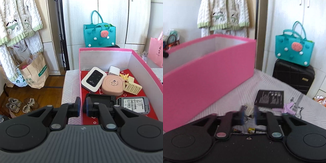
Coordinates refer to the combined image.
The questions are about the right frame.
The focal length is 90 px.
From the camera's point of view, how much farther is the booklet at pixel (270, 99) than the pink box at pixel (206, 80)? 3.8 centimeters
how far is it the bedspread at pixel (316, 120) to the pink box at pixel (206, 80) 25.4 centimeters
Hey, which is nearer the camera, the bedspread at pixel (316, 120) or pixel (224, 130)? pixel (224, 130)
How much further from the camera does pixel (288, 48) appear to be than pixel (228, 151)? 58.0 centimeters
How far is pixel (174, 80) from the booklet at pixel (270, 99)? 18.8 centimeters
So how far away from us is pixel (314, 89) in this picture? 78.4 centimeters
What is the Euclidean distance between pixel (228, 151) and pixel (224, 130)? 1.9 centimeters
